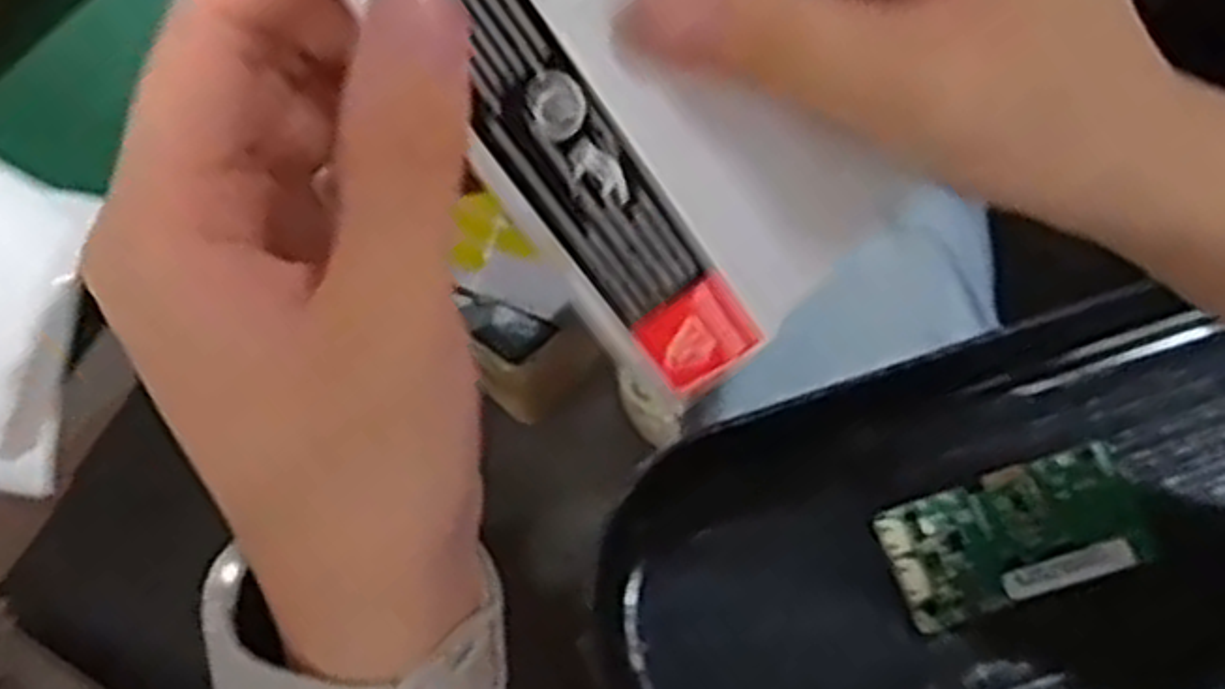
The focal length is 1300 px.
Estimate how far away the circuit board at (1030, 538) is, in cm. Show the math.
Endpoints: (894, 580), (1140, 495)
True span ≈ 9.8 cm
Span in the image = √((1140 − 894)² + (580 − 495)²) = 260 px
Depth = focal length × true span / span in the image = 1300 × 9.8 / 260 = 49.0 cm
